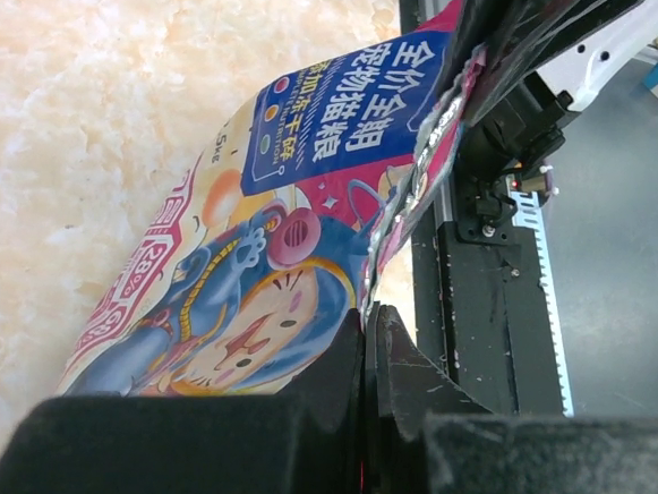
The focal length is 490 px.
depth reading for the point at <464, 198>: 0.519 m
the point at <450, 96> depth (from camera): 0.159 m
the point at <433, 228> z-depth: 0.522 m
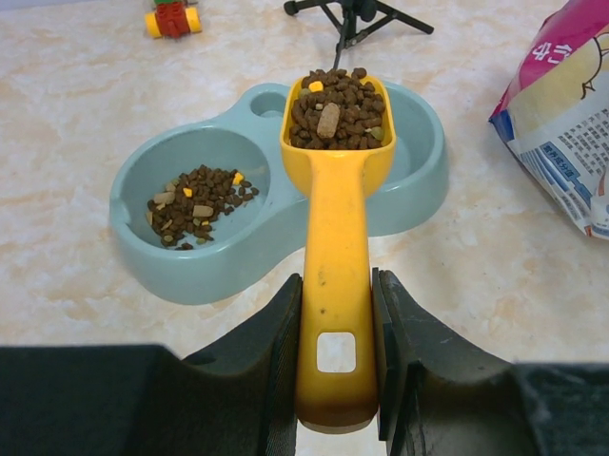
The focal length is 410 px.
depth reading for the point at <418, 279>: 0.337 m
the point at <416, 250> depth (from camera): 0.350 m
the point at <81, 179> z-depth: 0.417 m
